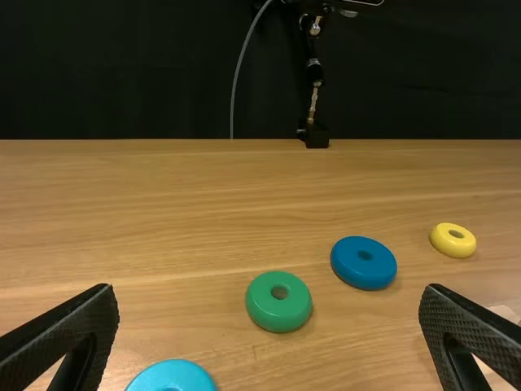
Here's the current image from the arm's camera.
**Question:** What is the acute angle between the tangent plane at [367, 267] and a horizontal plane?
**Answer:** 1°.

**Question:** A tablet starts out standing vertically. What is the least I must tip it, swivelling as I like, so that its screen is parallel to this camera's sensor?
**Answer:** 31°.

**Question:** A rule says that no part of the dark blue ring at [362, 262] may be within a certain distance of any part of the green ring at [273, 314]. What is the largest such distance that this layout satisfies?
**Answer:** 5 cm.

